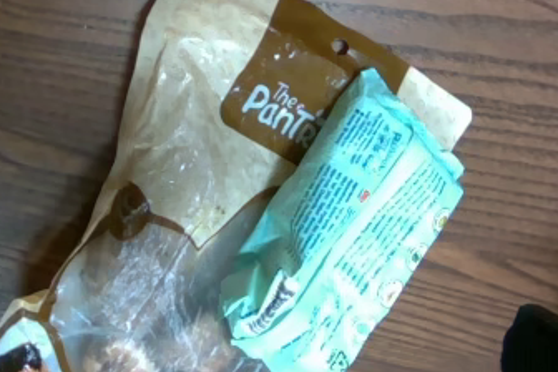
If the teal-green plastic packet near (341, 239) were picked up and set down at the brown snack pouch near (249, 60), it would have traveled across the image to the left.
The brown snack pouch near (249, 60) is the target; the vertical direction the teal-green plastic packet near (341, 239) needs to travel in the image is up.
